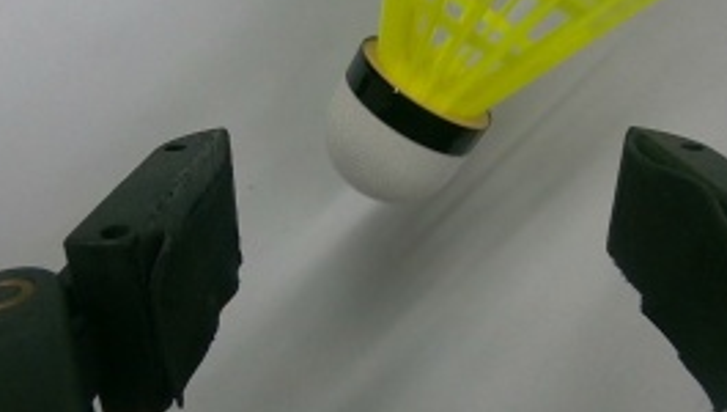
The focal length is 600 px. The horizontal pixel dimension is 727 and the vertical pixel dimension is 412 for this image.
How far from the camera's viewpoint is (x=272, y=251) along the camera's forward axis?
0.486 ft

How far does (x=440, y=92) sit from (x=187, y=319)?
5.8 cm

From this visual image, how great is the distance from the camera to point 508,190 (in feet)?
0.50

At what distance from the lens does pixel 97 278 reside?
0.234ft

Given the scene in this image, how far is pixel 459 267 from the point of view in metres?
0.15

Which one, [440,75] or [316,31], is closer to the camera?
[440,75]

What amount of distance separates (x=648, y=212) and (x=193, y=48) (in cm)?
11.5

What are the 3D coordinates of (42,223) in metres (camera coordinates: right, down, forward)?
(-0.079, 0.004, 0.148)

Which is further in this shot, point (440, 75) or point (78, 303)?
point (440, 75)

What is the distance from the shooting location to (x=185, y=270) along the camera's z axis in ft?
0.27

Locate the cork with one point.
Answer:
(385, 152)

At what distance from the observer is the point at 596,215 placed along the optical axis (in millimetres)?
151

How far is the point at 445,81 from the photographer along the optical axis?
4.16 inches

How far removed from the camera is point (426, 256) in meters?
0.15

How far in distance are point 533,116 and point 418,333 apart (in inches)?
2.49

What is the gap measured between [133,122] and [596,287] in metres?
0.12

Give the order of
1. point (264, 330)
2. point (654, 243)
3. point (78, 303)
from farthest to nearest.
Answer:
point (264, 330) > point (654, 243) > point (78, 303)

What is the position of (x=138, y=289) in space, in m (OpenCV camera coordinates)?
(-0.027, 0.010, 0.071)
